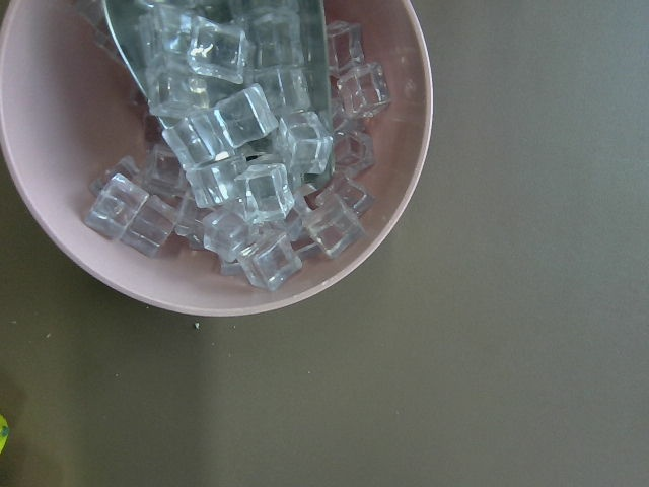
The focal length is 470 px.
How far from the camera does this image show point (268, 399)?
0.332m

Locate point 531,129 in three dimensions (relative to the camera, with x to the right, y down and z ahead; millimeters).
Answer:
(144, -79, 327)

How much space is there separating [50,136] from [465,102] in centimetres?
25.4

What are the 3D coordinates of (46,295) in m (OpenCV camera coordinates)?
(-0.188, 0.036, 0.315)

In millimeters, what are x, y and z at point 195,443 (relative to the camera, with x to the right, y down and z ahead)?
(-92, 142, 331)

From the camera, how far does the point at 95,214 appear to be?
243mm

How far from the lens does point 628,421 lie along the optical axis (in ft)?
1.152

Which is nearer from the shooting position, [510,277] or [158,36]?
[158,36]

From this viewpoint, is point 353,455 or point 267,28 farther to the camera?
point 353,455

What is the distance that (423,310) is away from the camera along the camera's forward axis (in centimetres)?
33.4

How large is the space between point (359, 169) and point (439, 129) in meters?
0.080

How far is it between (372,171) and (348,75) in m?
0.055

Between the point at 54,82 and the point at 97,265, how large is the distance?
9.8 centimetres

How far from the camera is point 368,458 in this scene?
34.1 centimetres

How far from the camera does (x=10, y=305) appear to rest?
0.314m

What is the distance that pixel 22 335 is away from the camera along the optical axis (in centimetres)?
31.6

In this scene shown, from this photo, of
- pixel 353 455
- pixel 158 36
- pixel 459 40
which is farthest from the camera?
pixel 353 455

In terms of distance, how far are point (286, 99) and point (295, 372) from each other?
19.2cm

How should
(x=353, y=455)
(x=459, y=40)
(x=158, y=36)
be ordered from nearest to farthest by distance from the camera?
(x=158, y=36)
(x=459, y=40)
(x=353, y=455)

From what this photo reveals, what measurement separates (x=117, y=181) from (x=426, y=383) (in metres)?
0.244

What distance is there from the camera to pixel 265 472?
1.102ft

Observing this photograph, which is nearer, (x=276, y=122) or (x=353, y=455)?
(x=276, y=122)

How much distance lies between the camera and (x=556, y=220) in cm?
33.4
